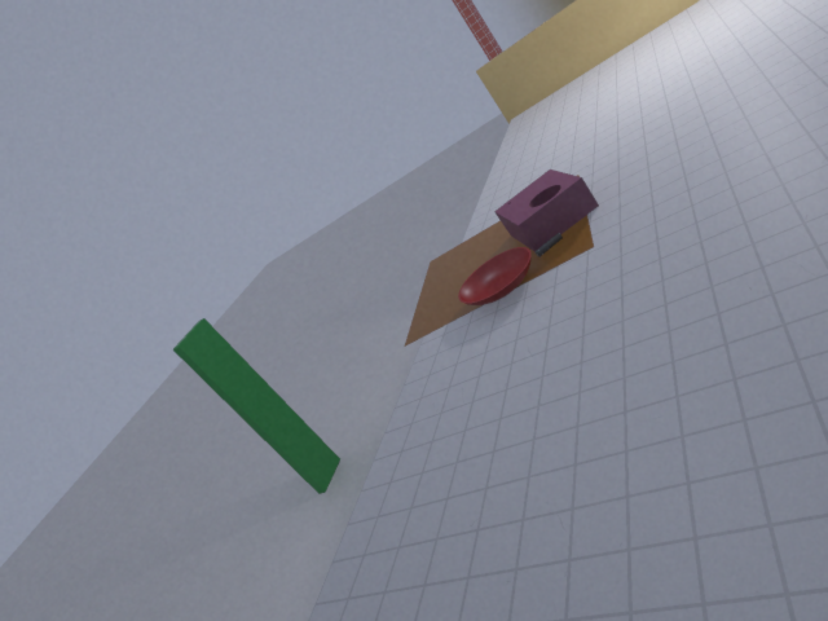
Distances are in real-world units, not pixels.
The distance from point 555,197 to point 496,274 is 14.1 centimeters.
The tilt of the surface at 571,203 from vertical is 0°.
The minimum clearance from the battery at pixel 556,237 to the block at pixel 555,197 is 0.9 centimeters.
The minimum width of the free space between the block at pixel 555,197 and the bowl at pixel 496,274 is 1.7 centimeters.
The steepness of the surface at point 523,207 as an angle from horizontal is 1°.
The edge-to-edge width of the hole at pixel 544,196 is 5.4 centimeters.
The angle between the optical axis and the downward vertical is 70°.
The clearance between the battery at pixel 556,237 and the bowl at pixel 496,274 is 1.5 centimeters.
